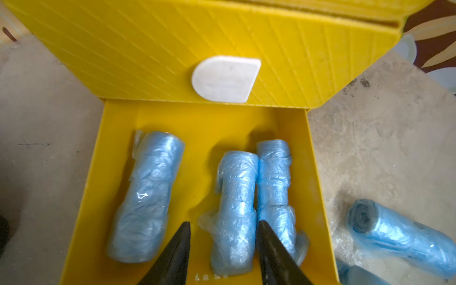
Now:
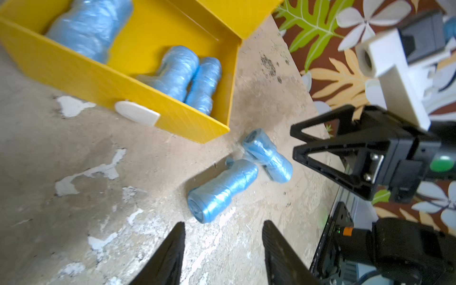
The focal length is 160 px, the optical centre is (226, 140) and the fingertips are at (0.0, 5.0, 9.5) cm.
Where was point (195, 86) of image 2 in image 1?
[264, 196]
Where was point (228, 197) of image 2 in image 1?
out of view
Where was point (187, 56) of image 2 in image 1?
[243, 166]
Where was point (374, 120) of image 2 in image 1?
out of view
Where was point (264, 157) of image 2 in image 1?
[397, 247]
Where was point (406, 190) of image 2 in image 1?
out of view
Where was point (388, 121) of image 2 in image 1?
out of view
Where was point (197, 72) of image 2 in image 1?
[259, 171]
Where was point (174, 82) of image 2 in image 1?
[238, 216]
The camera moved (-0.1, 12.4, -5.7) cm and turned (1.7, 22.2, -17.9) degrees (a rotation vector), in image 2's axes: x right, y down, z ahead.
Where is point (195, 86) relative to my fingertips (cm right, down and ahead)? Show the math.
Match in image 1: (264, 196)
Lens distortion: small
Corrected for the turn = (264, 196) rotated by (-1.7, -22.2, 17.9) degrees = (182, 201)
Shift in y = 201 - 86 = 115 px
Pixels from centre = 201 - 140 = 61 px
Depth = (focal length * move down - pixels from centre * move ahead) / shift = (160 * 12.4 - 61 * (-5.7)) / 115 = (1984 - (-347.7)) / 115 = 2331.7 / 115 = 20.3 cm
Right of the camera ≈ -3.9 cm
Down from the camera ≈ -6.4 cm
From the fingertips = (right, down, depth) - fingertips = (-3.9, -6.4, 20.3) - (0.0, 5.0, 9.5) = (-3.9, -11.4, 10.8) cm
Between the fingers? no
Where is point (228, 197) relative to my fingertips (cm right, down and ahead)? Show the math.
Match in image 1: out of view, so can't triangulate
Depth ≈ 19.3 cm
Right of the camera ≈ 0.3 cm
Down from the camera ≈ 6.5 cm
From the fingertips = (right, down, depth) - fingertips = (0.3, 6.5, 19.3) - (0.0, 5.0, 9.5) = (0.3, 1.5, 9.8) cm
Between the fingers? no
